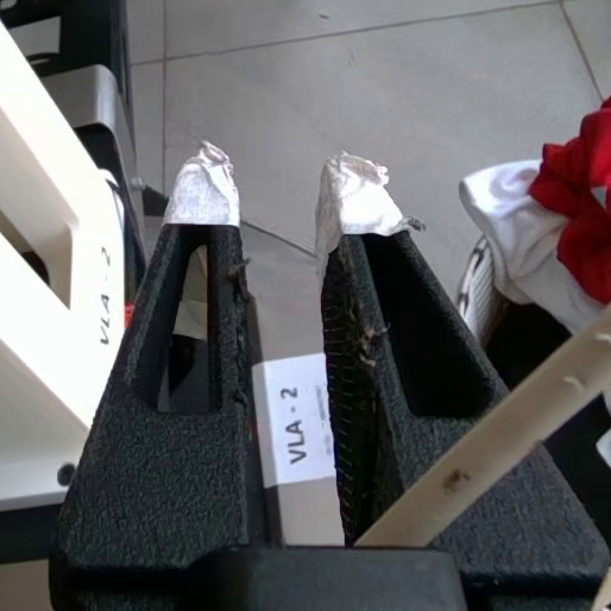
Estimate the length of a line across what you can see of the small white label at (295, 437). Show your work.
Real span ≈ 9.9 cm
Endpoints: (286, 359), (301, 482)
Span in the image = √((301 − 286)² + (482 − 359)²) = 124 px
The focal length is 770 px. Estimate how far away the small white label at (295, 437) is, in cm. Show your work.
Distance from the camera = focal length × real span ÷ span in the image = 770 × 9.9 ÷ 124 = 61.5 cm
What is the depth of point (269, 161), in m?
1.110
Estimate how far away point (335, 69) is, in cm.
118.5
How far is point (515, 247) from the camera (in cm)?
57.5
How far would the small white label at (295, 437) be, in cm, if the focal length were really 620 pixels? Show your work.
Distance from the camera = focal length × real span ÷ span in the image = 620 × 9.9 ÷ 124 = 49.5 cm
